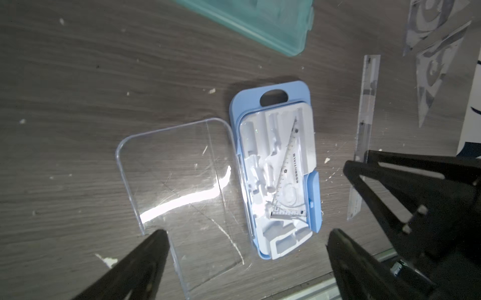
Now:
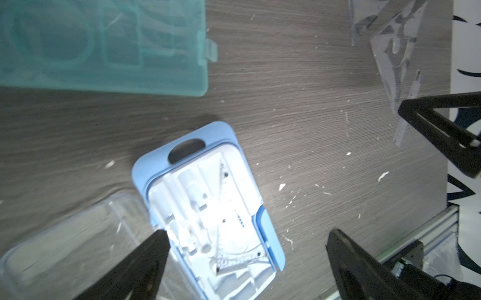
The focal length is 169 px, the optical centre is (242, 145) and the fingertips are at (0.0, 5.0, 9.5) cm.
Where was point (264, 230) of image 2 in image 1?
[312, 191]
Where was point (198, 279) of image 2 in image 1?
[255, 217]
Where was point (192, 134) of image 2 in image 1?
[281, 85]
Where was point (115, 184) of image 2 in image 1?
[211, 110]
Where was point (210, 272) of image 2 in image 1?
[265, 214]
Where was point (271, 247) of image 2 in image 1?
[314, 208]
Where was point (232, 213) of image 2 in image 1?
[292, 166]
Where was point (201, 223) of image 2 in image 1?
[270, 166]
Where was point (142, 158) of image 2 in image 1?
[242, 92]
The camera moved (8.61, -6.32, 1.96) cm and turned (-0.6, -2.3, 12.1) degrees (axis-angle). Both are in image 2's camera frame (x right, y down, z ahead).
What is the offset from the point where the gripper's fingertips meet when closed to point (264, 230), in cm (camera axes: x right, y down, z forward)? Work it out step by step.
Same point in image 1: (312, 191)
Lens distortion: small
Without the rotation = (312, 191) rotated by (0.6, 2.3, -12.1) degrees = (328, 173)
Shift in x = 328 − 264 = 64 px
Pixels from centre = 328 − 242 = 86 px
Depth = (focal length × move right − pixels from centre × move ahead) ÷ shift = (169 × 8.61 − 86 × 1.96) ÷ 64 = (1455.09 − 168.56) ÷ 64 = 1286.53 ÷ 64 = 20.1 cm
Right of the camera ≈ 2.6 cm
Down from the camera ≈ 9.5 cm
From the fingertips = (right, down, depth) − fingertips = (2.6, 9.5, 20.1) − (0.0, 5.0, 9.5) = (2.6, 4.5, 10.6) cm
Is that point where the fingertips would close? no
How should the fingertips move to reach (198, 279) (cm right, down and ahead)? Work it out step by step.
Same point in image 1: (255, 217)
Lens distortion: small
Without the rotation = (255, 217) rotated by (0.6, 2.3, -12.1) degrees = (276, 210)
Shift in x = 276 − 198 = 78 px
Pixels from centre = 276 − 242 = 34 px
Depth = (focal length × move right − pixels from centre × move ahead) ÷ shift = (169 × 8.61 − 34 × 1.96) ÷ 78 = (1455.09 − 66.64) ÷ 78 = 1388.45 ÷ 78 = 17.8 cm
Right of the camera ≈ -4.7 cm
Down from the camera ≈ 13.3 cm
From the fingertips = (right, down, depth) − fingertips = (-4.7, 13.3, 17.8) − (0.0, 5.0, 9.5) = (-4.7, 8.3, 8.3) cm
Is that point where the fingertips would close? no
